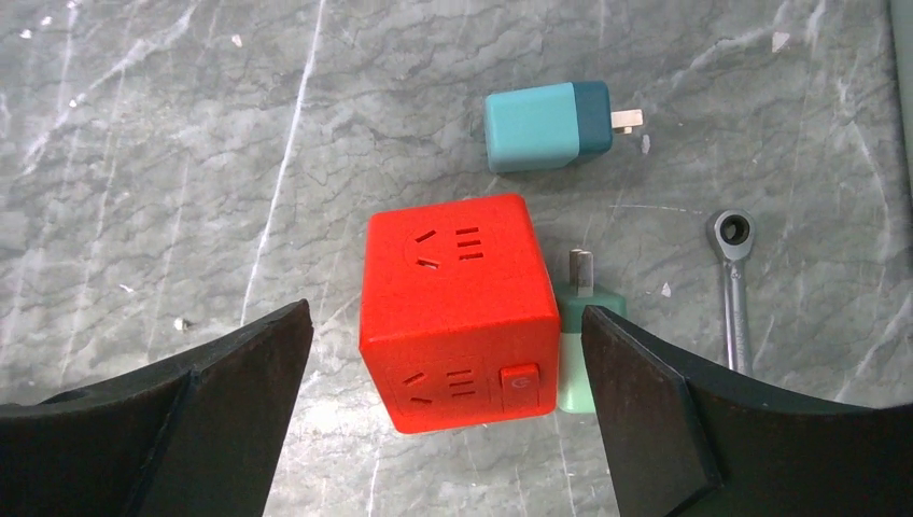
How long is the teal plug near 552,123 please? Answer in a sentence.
The true length of the teal plug near 552,123, not its pixel size, is 0.062 metres.

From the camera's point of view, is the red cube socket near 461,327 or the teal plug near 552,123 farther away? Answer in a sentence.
Comparing the red cube socket near 461,327 and the teal plug near 552,123, the more distant object is the teal plug.

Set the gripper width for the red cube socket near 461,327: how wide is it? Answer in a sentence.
A gripper closing on the red cube socket near 461,327 needs an opening of about 0.057 metres.

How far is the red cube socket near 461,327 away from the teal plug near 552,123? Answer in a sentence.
The distance separating the red cube socket near 461,327 and the teal plug near 552,123 is roughly 0.083 metres.

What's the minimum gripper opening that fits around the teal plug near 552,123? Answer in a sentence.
The teal plug near 552,123 measures 0.029 metres across.

